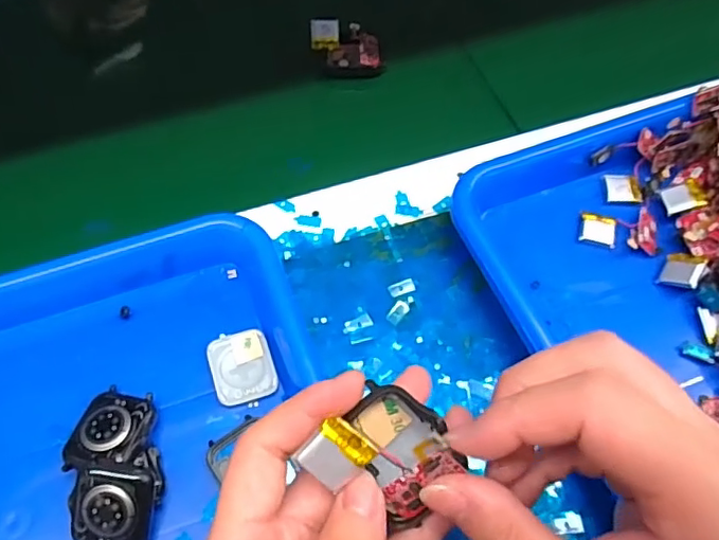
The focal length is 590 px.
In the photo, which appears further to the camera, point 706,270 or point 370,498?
point 706,270

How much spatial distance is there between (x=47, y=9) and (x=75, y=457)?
98.7cm

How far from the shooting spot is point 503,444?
174 millimetres

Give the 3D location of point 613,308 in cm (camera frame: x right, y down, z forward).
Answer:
(14.2, 2.3, 34.6)

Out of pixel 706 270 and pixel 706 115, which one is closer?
pixel 706 270

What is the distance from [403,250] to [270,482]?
0.203 meters

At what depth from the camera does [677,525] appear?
15.7cm

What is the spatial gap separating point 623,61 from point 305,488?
4.790 feet

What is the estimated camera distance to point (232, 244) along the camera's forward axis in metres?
0.333

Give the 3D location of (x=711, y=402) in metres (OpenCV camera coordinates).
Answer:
(0.176, 0.068, 0.311)

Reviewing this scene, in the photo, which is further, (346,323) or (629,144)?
(629,144)

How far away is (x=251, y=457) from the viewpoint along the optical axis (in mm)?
189

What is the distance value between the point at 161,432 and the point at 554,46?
1.449m

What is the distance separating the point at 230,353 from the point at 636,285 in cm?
23.4

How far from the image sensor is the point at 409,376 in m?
0.223

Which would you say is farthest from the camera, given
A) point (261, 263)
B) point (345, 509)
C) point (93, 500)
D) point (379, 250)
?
point (379, 250)

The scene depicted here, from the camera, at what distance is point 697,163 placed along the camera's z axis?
0.387 m

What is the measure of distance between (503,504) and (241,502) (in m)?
0.082

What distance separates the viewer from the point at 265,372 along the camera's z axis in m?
0.313

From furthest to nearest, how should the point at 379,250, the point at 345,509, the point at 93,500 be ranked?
the point at 379,250, the point at 93,500, the point at 345,509

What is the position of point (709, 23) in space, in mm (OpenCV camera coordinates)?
(677, -475, 1262)

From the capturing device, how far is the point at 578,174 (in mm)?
379

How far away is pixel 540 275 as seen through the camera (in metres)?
0.350
